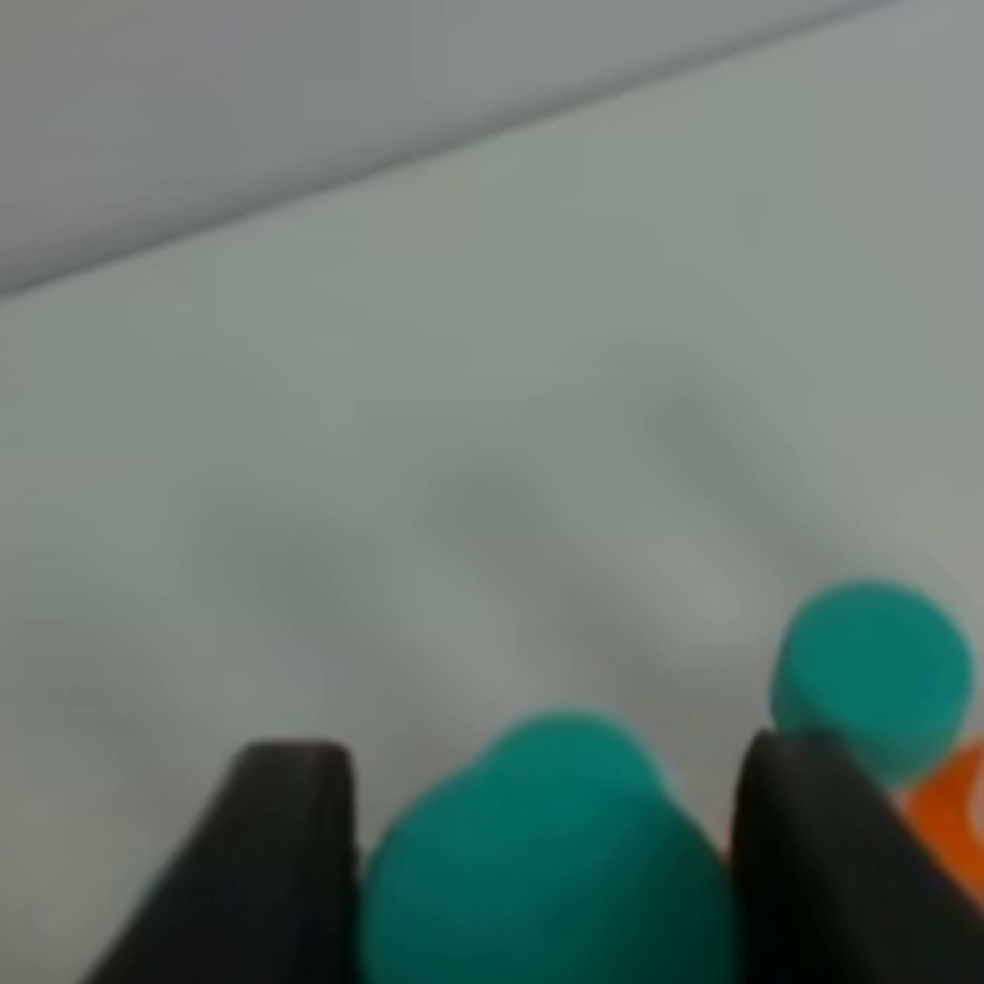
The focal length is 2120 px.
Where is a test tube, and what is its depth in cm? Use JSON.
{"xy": [541, 957], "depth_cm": 10.7}
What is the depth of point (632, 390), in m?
0.40
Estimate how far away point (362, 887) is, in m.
0.11
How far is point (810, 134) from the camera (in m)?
0.44
